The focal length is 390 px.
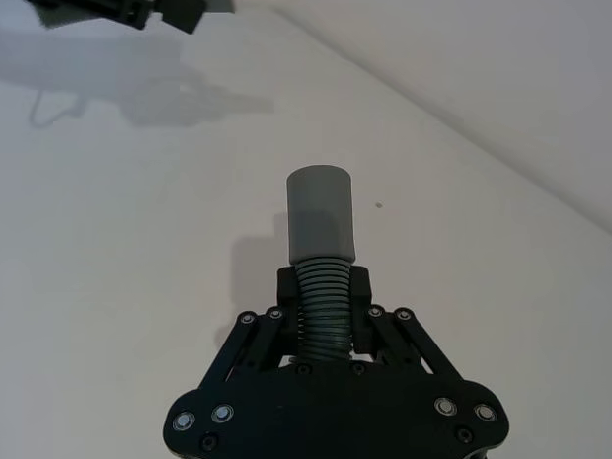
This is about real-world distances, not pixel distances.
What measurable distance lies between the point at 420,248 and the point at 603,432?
0.195 metres

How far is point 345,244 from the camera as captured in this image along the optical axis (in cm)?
16.8

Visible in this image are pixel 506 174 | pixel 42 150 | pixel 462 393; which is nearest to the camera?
pixel 462 393

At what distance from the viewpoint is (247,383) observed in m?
0.111

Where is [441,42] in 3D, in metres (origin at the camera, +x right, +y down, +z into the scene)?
(0.148, -0.204, 0.420)

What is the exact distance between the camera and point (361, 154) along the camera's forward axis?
0.398 m

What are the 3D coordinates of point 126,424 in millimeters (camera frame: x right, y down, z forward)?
(-114, 125, 245)

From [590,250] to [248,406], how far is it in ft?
1.349

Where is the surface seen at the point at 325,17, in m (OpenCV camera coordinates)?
(0.025, -0.273, 0.497)

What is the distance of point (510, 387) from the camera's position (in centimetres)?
29.9

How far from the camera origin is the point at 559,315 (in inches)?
13.32

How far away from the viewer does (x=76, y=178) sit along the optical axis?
331 millimetres

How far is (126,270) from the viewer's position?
0.297 m

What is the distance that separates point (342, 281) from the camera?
162mm

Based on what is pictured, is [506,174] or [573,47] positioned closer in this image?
[573,47]

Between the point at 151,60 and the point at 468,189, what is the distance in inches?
14.46

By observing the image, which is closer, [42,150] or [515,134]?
[42,150]

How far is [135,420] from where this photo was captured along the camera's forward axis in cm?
24.7

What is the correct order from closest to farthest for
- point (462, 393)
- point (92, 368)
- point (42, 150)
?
point (462, 393) < point (92, 368) < point (42, 150)

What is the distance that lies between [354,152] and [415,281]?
146 mm

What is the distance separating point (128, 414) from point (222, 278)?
11.0cm

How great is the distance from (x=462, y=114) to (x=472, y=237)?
0.165m

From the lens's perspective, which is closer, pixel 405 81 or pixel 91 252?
pixel 91 252
